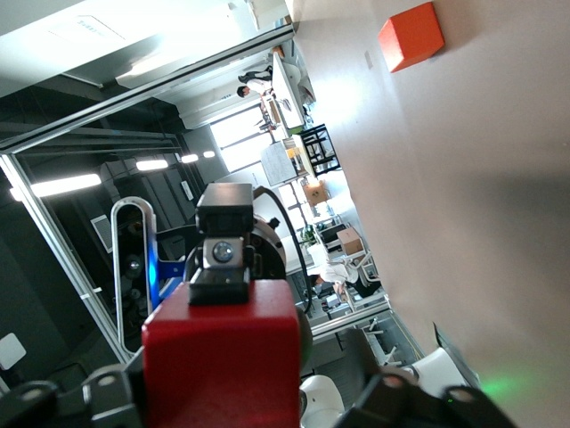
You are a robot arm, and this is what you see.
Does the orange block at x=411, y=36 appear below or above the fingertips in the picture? Above.
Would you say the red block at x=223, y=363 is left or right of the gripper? Left.
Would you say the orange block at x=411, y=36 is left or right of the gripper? Right.
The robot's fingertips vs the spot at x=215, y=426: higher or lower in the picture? Higher.
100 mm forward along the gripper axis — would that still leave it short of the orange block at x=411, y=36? Yes.
